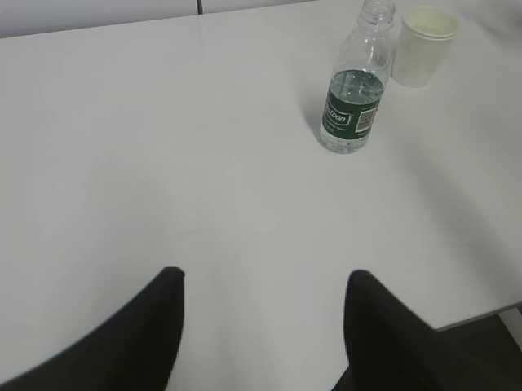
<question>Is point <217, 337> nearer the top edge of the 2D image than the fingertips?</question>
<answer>no</answer>
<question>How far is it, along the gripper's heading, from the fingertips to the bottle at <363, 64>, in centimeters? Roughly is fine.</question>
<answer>31</answer>
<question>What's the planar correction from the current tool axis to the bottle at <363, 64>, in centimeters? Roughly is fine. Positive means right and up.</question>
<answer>(10, 4)</answer>
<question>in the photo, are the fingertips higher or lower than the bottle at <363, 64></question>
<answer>lower</answer>
